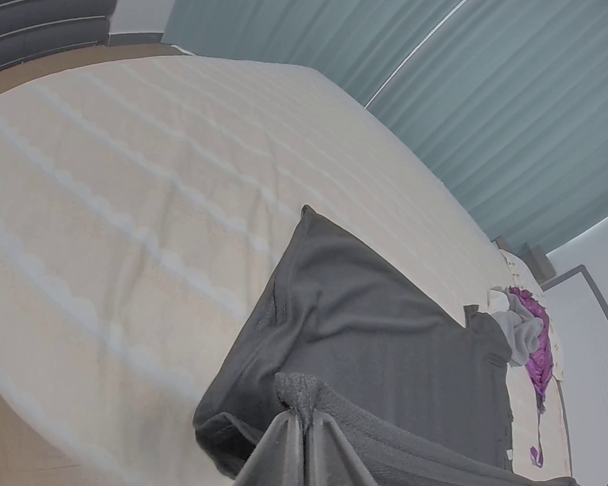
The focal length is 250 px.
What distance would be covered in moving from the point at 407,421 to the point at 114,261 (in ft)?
1.053

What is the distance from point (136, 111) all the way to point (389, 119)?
151.3cm

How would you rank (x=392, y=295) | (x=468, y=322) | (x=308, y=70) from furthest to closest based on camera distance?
(x=308, y=70) > (x=468, y=322) > (x=392, y=295)

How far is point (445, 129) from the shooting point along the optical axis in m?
1.372

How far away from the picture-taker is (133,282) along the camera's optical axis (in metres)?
0.165

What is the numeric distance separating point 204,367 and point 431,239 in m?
0.589

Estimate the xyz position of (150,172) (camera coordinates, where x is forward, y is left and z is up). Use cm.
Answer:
(23.8, 16.0, 7.9)

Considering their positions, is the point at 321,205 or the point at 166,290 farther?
the point at 321,205

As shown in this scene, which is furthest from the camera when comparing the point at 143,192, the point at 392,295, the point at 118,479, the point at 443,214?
the point at 443,214

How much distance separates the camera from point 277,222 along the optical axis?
0.298 meters

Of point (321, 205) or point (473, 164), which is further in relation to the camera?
point (473, 164)

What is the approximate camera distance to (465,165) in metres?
1.435

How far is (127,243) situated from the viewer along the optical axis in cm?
17.9

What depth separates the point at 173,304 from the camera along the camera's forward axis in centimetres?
17.4

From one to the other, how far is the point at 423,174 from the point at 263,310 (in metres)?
1.059

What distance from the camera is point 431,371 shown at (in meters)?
0.288

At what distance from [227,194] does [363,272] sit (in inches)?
7.73

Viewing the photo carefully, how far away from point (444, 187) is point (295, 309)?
130.0cm

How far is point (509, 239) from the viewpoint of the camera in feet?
5.158

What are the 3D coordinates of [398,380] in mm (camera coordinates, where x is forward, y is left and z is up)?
(244, -109, -153)

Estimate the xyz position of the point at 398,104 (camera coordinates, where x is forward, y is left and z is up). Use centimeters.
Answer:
(139.7, -56.1, 86.1)

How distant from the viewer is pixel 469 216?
1232 mm

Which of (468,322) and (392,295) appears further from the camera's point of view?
(468,322)
